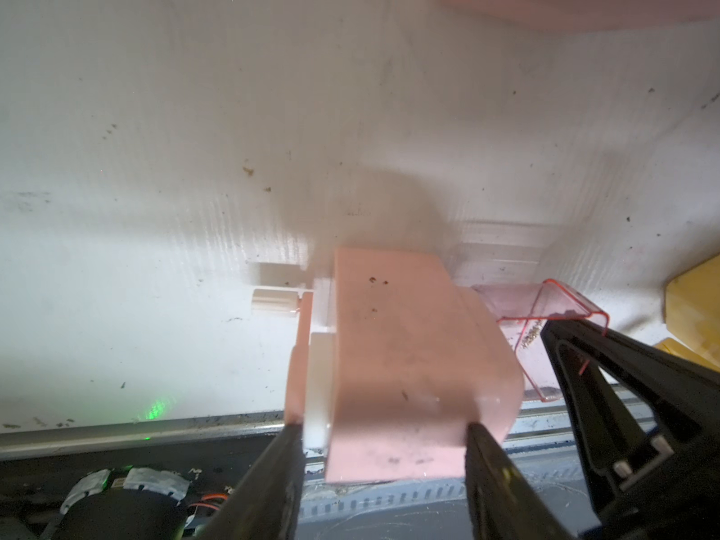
What's the z-distance of the sharpener seen at (x=402, y=356) from the camera?
(A) 18.4 centimeters
(B) 37.6 centimeters
(C) 77.1 centimeters
(D) 9.0 centimeters
Answer: D
What's the z-distance of the surface at (x=456, y=110) from the camera?
(A) 11.7 centimeters
(B) 17.7 centimeters
(C) 5.1 centimeters
(D) 7.7 centimeters
Answer: A
What's the z-distance of the surface at (x=210, y=273) from the camera?
(A) 7.9 centimeters
(B) 26.1 centimeters
(C) 14.4 centimeters
Answer: C
